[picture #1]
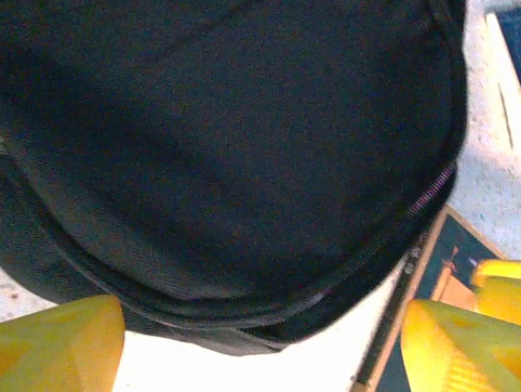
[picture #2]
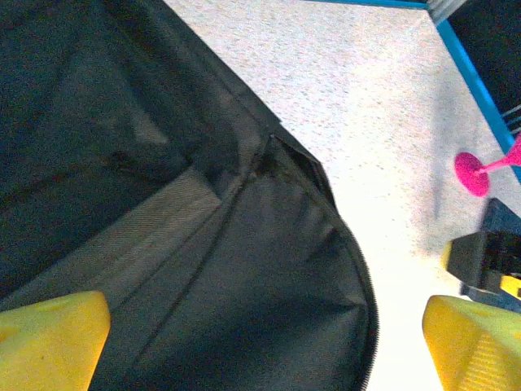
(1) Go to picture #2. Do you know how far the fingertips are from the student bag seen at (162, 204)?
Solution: Around 12.7 centimetres to the student bag seen at (162, 204).
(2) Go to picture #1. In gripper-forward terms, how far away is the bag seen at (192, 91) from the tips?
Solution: 13.6 centimetres ahead.
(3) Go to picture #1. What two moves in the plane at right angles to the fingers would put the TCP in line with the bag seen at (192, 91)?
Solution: I'd say 3.6 centimetres to the left and 1.0 centimetres up.
